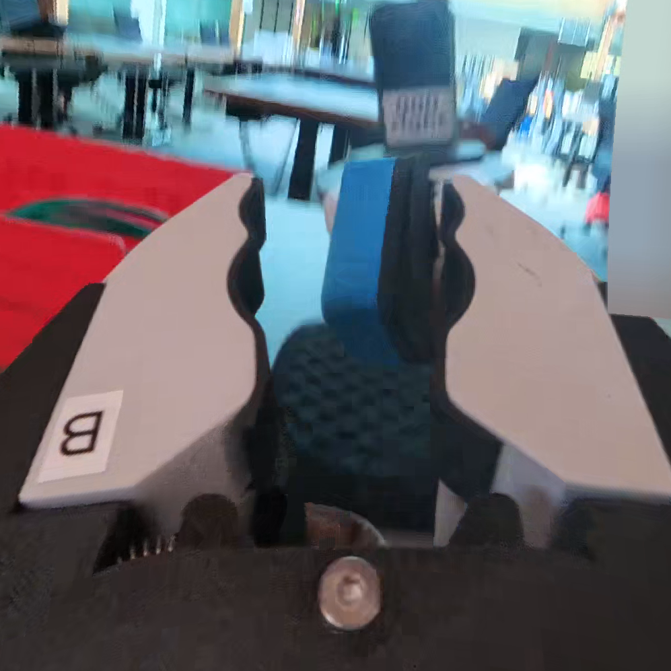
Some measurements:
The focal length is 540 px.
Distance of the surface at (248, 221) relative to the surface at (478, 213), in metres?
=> ~0.046m
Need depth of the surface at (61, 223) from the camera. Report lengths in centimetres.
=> About 35.7cm.
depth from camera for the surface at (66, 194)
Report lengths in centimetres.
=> I'd estimate 49.0cm.
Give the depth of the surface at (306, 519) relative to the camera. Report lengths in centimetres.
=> Approximately 27.4cm.
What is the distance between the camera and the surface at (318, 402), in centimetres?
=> I'd estimate 33.3cm.
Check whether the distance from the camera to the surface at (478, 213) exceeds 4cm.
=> Yes.
